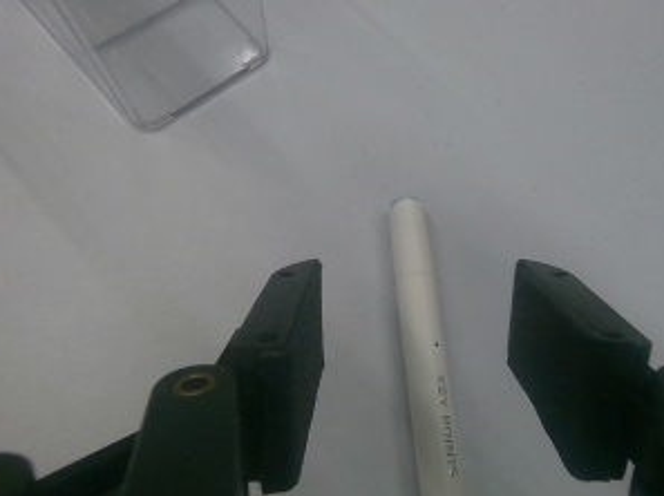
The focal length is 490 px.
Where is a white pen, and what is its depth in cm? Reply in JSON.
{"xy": [441, 468], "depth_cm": 14.0}
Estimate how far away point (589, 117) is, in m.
0.20
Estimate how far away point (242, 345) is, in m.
0.07
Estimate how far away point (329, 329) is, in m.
0.16
